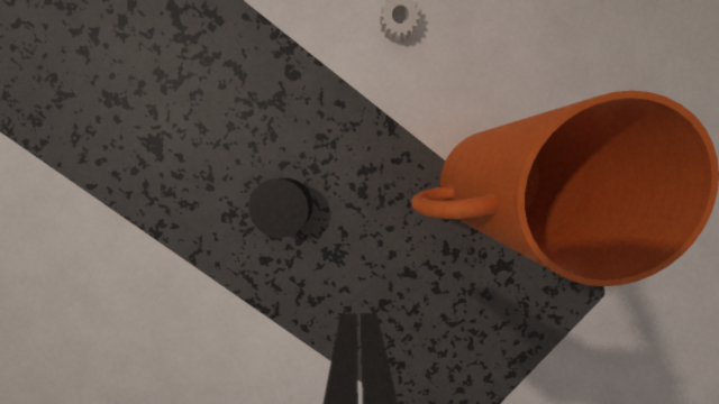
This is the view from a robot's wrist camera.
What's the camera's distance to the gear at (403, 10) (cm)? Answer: The range from the camera to the gear at (403, 10) is 19.9 cm.
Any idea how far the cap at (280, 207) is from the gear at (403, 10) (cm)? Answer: The distance of the cap at (280, 207) from the gear at (403, 10) is about 18.6 cm.
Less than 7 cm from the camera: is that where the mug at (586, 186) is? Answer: No.
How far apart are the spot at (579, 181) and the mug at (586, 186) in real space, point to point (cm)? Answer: Measured in 3D, the distance from the spot at (579, 181) to the mug at (586, 186) is 0.8 cm.
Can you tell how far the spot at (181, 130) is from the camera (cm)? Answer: The camera is separated from the spot at (181, 130) by 22.0 cm.
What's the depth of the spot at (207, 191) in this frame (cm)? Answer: The image puts the spot at (207, 191) at a depth of 22.7 cm.
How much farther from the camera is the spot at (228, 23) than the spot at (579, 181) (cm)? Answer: The depth gap between the spot at (579, 181) and the farther spot at (228, 23) is 3.1 cm.
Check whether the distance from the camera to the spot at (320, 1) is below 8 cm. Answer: No.
